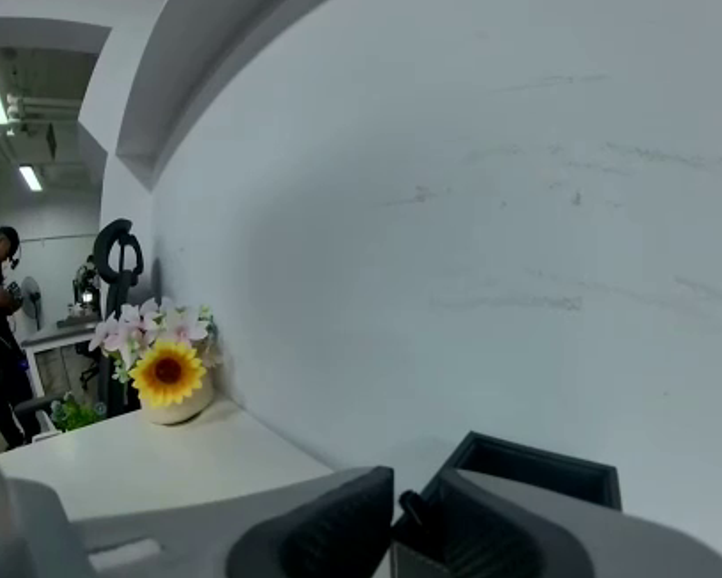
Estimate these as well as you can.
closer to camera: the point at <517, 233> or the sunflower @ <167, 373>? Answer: The point at <517, 233>
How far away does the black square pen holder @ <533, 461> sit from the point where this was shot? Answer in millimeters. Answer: 103 millimeters
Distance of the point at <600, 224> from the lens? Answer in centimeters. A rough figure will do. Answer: 11 centimeters
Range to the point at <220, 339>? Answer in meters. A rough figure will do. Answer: 0.44 meters
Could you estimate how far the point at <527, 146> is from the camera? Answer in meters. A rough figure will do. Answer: 0.13 meters
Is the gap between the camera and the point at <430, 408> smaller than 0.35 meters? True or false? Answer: True
